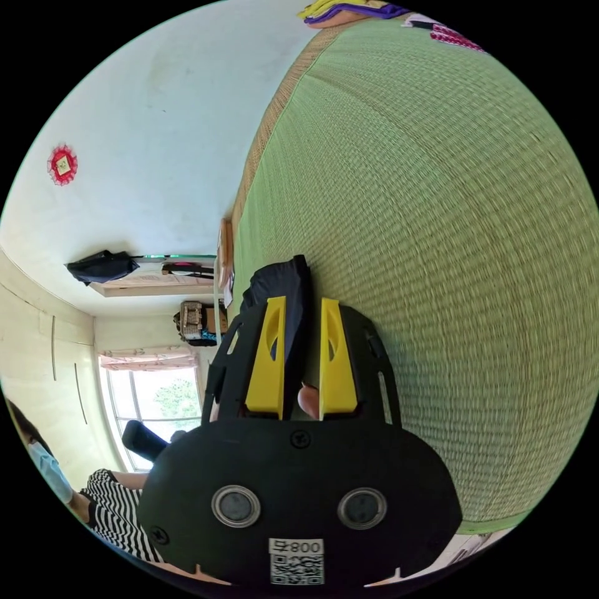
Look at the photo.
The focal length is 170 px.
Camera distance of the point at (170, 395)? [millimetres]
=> It's 2863 mm away.
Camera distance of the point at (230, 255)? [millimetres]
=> It's 1090 mm away.
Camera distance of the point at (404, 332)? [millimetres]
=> It's 136 mm away.
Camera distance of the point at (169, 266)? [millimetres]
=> It's 1481 mm away.
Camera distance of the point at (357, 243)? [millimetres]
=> It's 184 mm away.
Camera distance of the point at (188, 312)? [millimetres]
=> It's 2600 mm away.
